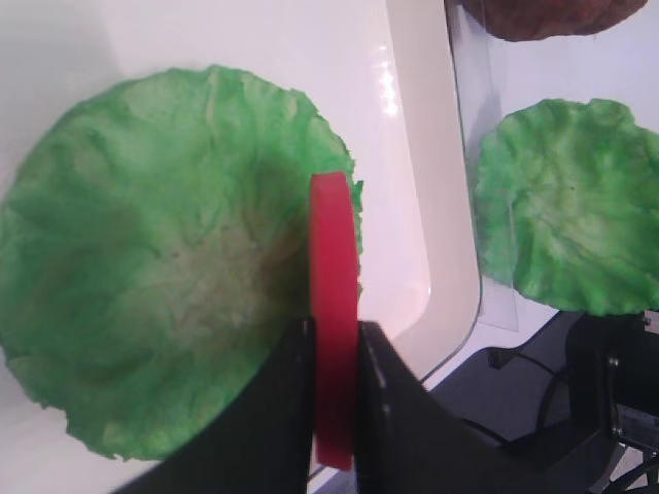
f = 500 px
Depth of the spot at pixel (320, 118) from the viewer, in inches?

7 in

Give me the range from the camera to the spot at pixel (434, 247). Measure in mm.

262 mm

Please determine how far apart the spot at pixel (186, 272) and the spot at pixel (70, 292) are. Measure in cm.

3 cm

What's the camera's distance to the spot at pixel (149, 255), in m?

0.15 m

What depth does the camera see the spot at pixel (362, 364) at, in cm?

10 cm

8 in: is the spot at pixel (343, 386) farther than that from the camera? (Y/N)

N

